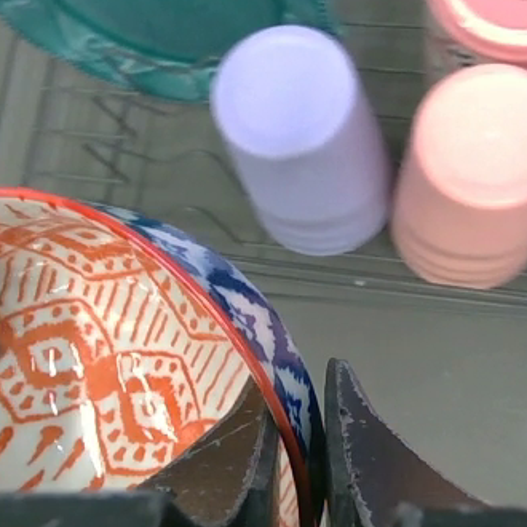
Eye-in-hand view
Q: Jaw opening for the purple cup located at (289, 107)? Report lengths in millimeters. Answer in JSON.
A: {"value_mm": 66}
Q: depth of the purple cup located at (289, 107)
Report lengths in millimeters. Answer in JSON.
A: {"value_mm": 256}
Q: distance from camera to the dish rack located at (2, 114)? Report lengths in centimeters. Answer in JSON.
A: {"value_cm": 45.1}
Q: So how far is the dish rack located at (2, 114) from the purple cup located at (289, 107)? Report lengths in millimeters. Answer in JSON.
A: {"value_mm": 299}
